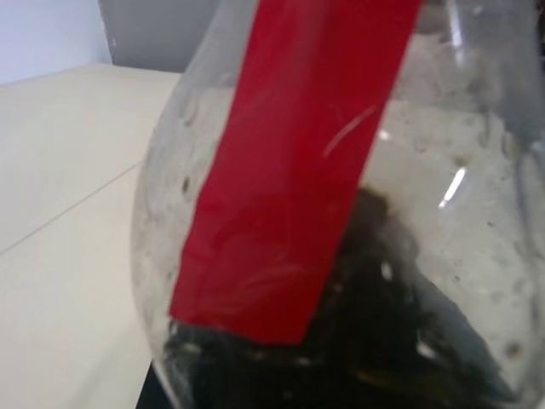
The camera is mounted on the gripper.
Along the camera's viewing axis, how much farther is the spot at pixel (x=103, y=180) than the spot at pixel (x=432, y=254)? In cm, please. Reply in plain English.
by 20.9 centimetres
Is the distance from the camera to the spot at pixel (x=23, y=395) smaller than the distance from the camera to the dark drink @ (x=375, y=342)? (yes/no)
No
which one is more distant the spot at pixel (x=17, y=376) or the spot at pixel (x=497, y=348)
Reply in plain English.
The spot at pixel (x=17, y=376).
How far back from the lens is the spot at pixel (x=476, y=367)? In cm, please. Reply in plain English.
Around 9.1 centimetres.
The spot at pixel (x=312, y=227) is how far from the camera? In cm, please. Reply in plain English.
Roughly 9.6 centimetres.
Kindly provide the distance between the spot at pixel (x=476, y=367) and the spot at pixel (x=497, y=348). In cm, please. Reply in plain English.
It's about 2.4 centimetres.
